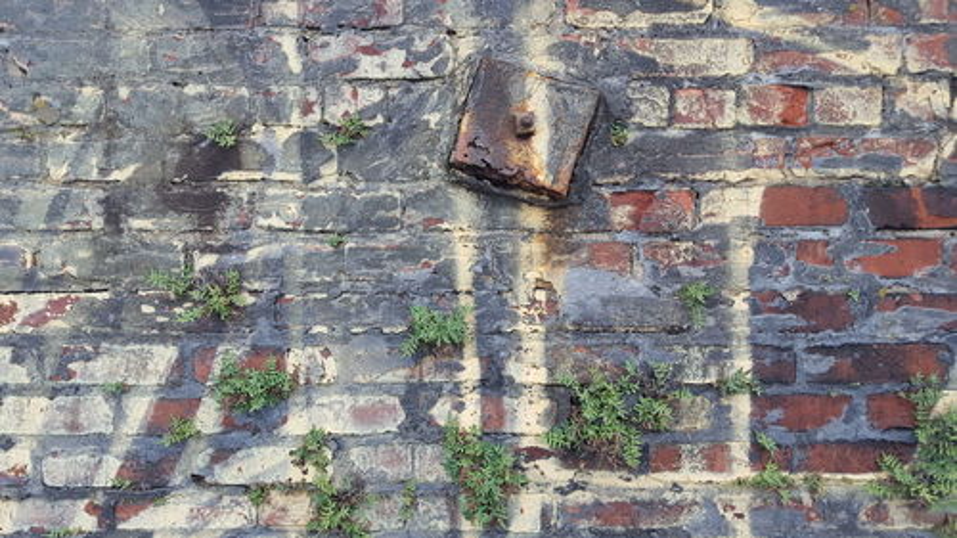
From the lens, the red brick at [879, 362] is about 1.7 m away.
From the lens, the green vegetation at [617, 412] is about 1.7 m away.
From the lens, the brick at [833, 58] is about 1.7 m away.
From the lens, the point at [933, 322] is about 1.7 m away.
